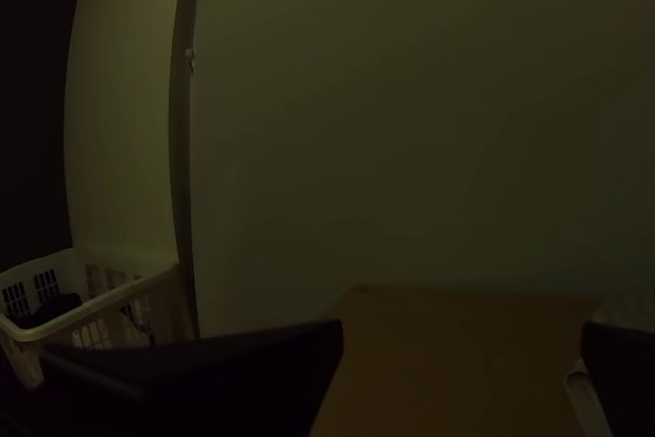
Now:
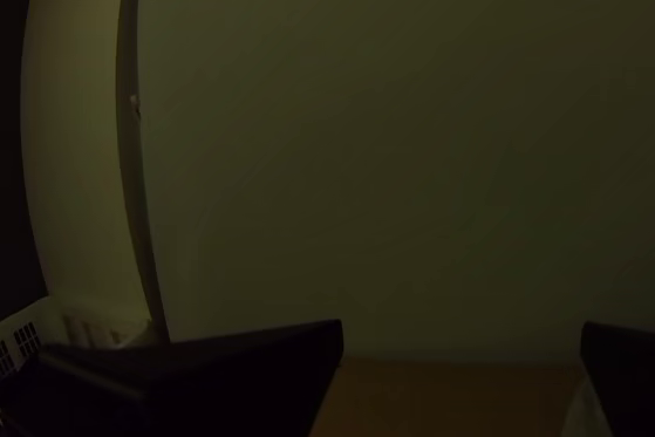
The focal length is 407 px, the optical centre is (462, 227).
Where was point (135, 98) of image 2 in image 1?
[190, 49]
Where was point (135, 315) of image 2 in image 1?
[162, 258]
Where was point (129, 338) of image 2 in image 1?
[153, 274]
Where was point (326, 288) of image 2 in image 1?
[358, 215]
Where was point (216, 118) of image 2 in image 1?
[270, 61]
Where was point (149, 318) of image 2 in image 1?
[176, 261]
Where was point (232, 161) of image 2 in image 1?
[282, 97]
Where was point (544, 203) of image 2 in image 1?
[563, 137]
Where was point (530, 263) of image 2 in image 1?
[550, 192]
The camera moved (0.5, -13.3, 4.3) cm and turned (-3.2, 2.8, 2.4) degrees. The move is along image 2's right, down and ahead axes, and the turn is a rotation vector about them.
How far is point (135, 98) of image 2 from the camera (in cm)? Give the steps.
In image 1: (190, 49)
Lens distortion: too large to triangulate
Estimated depth ≈ 52.9 cm
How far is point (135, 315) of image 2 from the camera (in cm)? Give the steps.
In image 1: (162, 258)
Lens distortion: too large to triangulate
Estimated depth ≈ 64.5 cm
